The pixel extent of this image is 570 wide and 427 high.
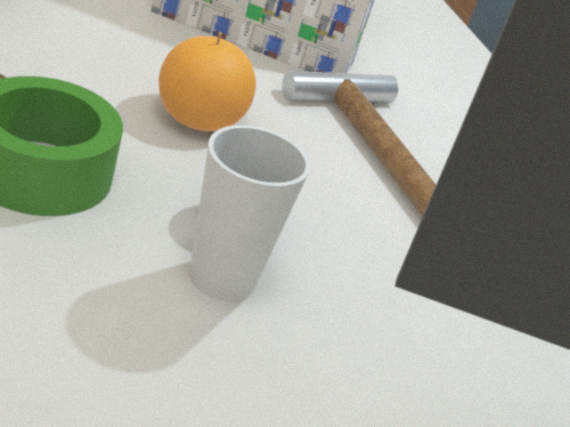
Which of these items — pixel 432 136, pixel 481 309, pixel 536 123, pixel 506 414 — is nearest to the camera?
pixel 536 123

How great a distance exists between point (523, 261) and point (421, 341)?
21.1cm

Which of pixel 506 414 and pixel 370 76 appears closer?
pixel 506 414

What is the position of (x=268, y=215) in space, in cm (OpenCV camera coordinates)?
(-1.0, 0.1, 65.5)

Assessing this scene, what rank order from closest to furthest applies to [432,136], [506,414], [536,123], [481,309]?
1. [536,123]
2. [481,309]
3. [506,414]
4. [432,136]

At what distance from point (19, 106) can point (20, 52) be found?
14.4cm

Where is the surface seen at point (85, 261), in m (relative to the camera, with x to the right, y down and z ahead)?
(-0.134, 0.032, 0.696)

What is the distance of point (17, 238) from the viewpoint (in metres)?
0.70

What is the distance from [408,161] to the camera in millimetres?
868

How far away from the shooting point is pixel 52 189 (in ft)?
2.33

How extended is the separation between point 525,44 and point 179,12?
1.966 ft

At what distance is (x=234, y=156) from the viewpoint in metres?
0.69

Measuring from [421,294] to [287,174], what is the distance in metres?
0.17

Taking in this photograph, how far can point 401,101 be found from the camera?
3.311 feet

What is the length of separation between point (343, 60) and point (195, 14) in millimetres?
151

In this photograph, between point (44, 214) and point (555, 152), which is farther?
point (44, 214)

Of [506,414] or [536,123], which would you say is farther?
[506,414]

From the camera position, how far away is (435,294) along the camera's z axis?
0.55 meters

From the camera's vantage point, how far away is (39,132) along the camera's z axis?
0.79m

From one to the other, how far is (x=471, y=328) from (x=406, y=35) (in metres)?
0.48

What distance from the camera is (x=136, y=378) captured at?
24.52 inches

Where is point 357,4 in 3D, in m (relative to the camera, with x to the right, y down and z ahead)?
(0.067, -0.192, 0.959)

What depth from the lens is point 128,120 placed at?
0.85 m
